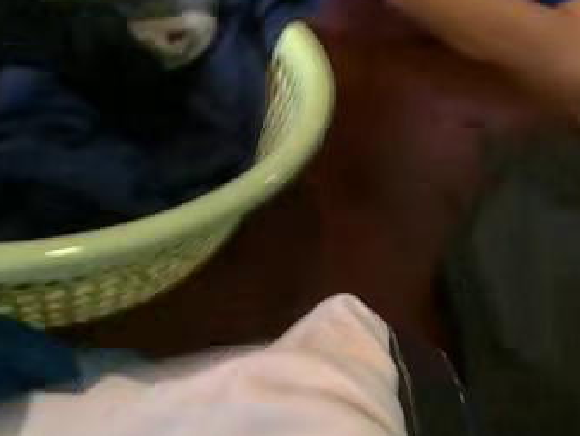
[request] Does the dark brown worktop near (407, 178) lie farther from the camera than the pale green laundry basket near (200, 221)? (yes/no)
[reply] yes
[request] Need depth of the spot at pixel (145, 143) from the camera.
[reply] 36.2 cm
[request] Find how much deeper the spot at pixel (450, 195) is than the spot at pixel (314, 130) in this image.
[reply] 11.5 cm
[request] What distance is the spot at pixel (69, 305) from the camera at?
[reply] 28.7 cm
[request] how far away is the spot at pixel (510, 236) from the camera in this shot
[reply] 36.7 cm
[request] Seen from the camera, which is farther off, the spot at pixel (441, 121) or the spot at pixel (520, 281)?
[reply] the spot at pixel (441, 121)
[request] Straight-line distance, the dark brown worktop near (407, 178) to the pale green laundry basket near (200, 221)?
[reply] 20.9 cm
